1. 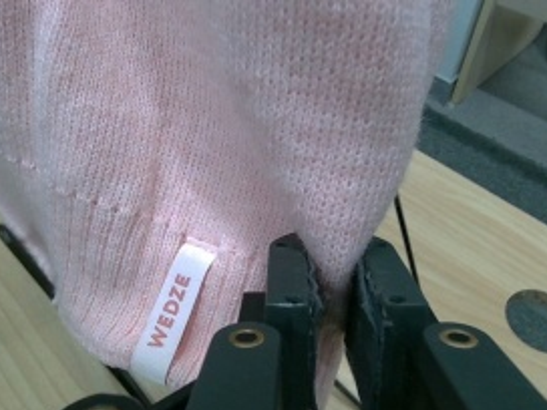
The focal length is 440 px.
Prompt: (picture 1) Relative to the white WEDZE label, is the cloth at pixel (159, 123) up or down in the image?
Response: up

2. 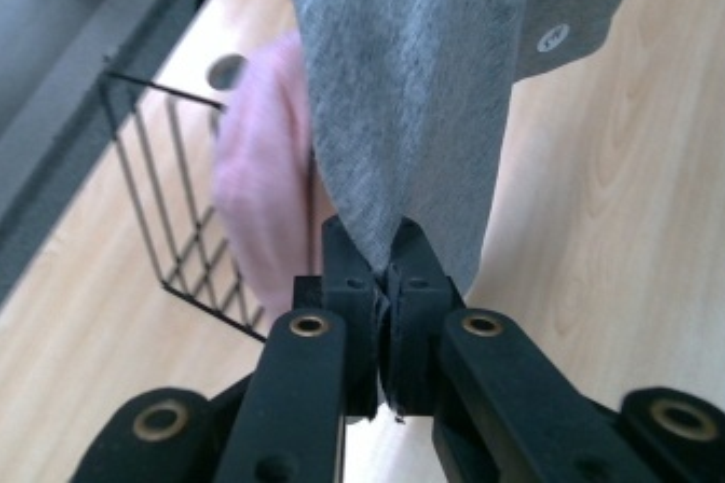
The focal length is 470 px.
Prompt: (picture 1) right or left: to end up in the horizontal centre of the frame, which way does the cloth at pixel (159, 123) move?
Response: right

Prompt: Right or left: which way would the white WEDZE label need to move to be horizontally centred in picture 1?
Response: right

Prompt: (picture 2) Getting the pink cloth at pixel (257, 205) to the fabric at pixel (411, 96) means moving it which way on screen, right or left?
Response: right

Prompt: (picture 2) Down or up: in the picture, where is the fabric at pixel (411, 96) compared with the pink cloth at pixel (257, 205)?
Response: up

